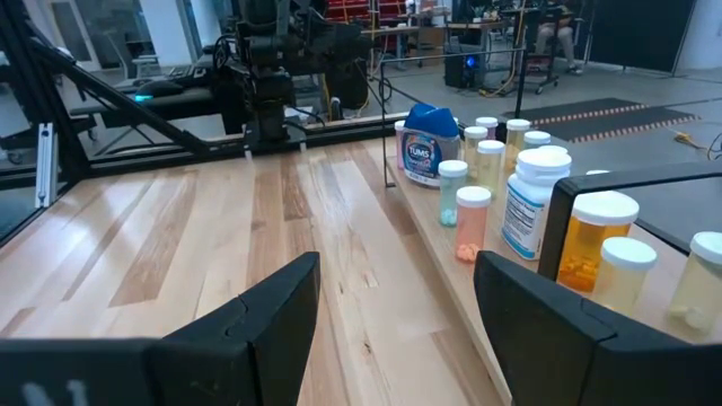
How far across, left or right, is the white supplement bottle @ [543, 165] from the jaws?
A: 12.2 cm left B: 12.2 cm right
B
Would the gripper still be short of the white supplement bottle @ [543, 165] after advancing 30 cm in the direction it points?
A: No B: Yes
A
